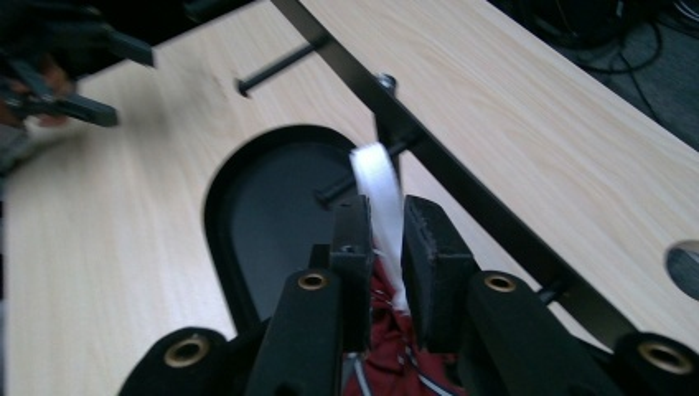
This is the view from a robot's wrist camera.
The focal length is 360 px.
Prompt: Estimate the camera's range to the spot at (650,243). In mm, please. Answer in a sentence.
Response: The spot at (650,243) sits about 271 mm away.

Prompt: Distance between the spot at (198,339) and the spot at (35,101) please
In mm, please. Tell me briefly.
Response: Straight line: 348 mm.

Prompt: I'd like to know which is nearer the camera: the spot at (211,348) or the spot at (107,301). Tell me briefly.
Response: Going with the spot at (211,348).

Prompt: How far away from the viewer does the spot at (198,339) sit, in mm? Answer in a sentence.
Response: I'd estimate 60 mm.

